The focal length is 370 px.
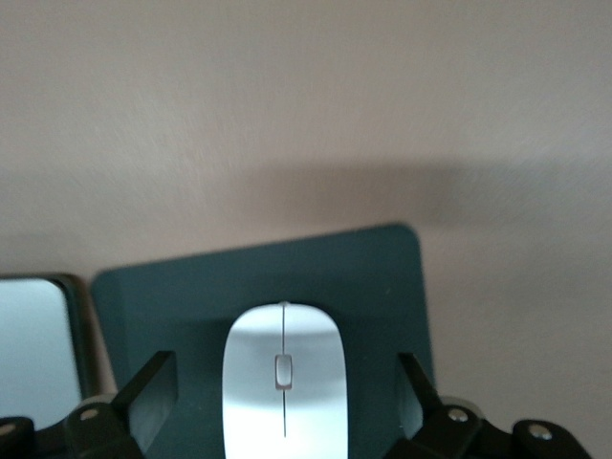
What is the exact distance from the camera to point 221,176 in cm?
17.3

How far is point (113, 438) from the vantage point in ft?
0.289

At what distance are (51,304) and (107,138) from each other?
0.081 metres

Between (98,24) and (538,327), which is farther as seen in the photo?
(538,327)

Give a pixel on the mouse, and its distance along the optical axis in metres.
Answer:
(284, 378), 0.166 metres

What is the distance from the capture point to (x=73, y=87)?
167mm

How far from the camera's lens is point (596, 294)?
0.183 meters

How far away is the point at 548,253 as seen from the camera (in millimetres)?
180

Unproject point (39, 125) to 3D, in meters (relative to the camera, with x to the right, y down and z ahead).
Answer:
(-0.124, -0.050, 0.169)

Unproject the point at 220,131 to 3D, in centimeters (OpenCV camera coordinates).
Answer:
(-4.1, -4.7, 17.0)

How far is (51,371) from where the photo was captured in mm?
175

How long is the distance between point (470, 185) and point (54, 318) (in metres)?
0.204

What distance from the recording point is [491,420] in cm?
19.3

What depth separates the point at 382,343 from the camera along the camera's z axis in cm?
18.6

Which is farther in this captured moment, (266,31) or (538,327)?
(538,327)

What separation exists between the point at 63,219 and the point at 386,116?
0.160 m

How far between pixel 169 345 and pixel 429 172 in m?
0.153
